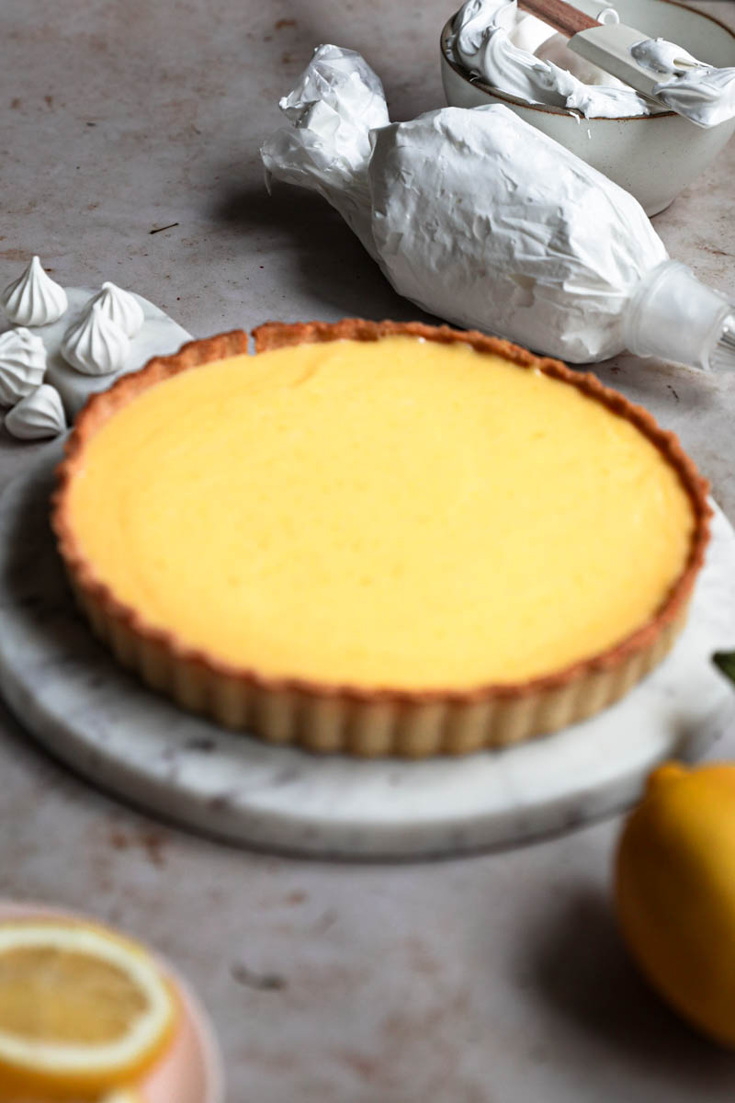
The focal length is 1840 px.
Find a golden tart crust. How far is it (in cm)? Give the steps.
Location: (352, 702)
Edge pixels: (61, 552), (673, 641)
Size in the image = sqrt((673 - 61)**2 + (641 - 552)**2) = 618 px
Actual size ~ 22.7 cm
Depth = focal length * actual size / size in the image = 1840 * 22.7 / 618 = 67.6 cm
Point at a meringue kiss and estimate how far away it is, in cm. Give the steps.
Location: (95, 343)
Edge pixels: (81, 318), (111, 370)
Size in the image = sqrt((111 - 81)**2 + (370 - 318)**2) = 60 px
Actual size ~ 2.8 cm
Depth = focal length * actual size / size in the image = 1840 * 2.8 / 60 = 85.9 cm
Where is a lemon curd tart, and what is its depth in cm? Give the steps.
Location: (379, 536)
Edge pixels: (57, 509), (701, 562)
Size in the image = sqrt((701 - 57)**2 + (562 - 509)**2) = 646 px
Actual size ~ 25.2 cm
Depth = focal length * actual size / size in the image = 1840 * 25.2 / 646 = 71.8 cm
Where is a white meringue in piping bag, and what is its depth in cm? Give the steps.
Location: (476, 215)
Edge pixels: (288, 99), (625, 298)
Size in the image = sqrt((625 - 288)**2 + (298 - 99)**2) = 391 px
Actual size ~ 18.6 cm
Depth = focal length * actual size / size in the image = 1840 * 18.6 / 391 = 87.5 cm
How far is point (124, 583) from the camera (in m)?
0.693
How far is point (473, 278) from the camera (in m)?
0.875
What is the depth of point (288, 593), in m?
0.691
